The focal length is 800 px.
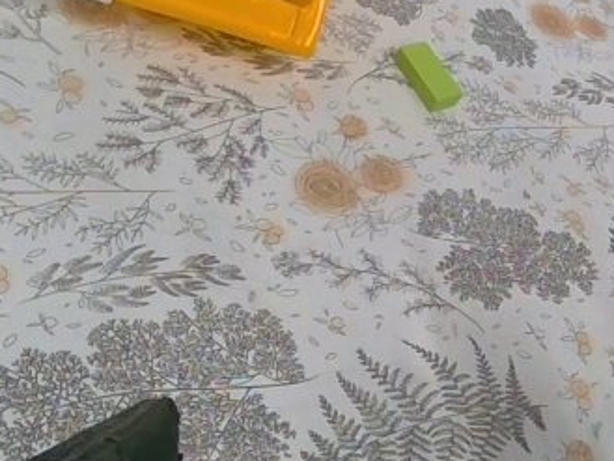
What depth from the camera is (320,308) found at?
1.481 feet

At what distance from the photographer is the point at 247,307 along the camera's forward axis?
441mm

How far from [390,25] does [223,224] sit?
22.6 centimetres

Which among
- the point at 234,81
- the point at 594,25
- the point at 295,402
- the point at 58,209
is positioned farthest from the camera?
the point at 594,25

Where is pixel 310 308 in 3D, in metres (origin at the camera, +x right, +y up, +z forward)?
(0.003, -0.044, 0.450)

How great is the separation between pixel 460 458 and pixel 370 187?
179mm

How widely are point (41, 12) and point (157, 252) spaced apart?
0.572 ft

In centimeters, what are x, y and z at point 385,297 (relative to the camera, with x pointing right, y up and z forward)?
(4.7, -4.0, 46.7)

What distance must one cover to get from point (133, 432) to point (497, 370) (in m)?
0.36

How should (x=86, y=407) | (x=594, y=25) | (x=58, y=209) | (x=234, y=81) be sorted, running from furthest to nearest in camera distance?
(x=594, y=25)
(x=234, y=81)
(x=58, y=209)
(x=86, y=407)

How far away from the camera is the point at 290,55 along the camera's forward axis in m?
0.52

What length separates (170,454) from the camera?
146mm

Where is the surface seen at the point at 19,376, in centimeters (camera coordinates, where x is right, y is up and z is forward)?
(-13.3, -6.9, 39.0)

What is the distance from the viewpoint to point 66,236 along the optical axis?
43.7 cm

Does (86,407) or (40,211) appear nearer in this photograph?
(86,407)

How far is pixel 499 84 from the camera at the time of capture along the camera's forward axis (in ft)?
1.97

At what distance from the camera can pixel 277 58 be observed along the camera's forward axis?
21.62 inches

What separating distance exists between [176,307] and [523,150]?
0.915 feet

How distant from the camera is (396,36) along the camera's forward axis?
1.951 ft

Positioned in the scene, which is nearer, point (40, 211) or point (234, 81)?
point (40, 211)

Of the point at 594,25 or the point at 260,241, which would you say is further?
the point at 594,25

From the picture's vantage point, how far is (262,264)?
0.46 m

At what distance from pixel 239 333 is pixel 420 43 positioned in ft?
0.87
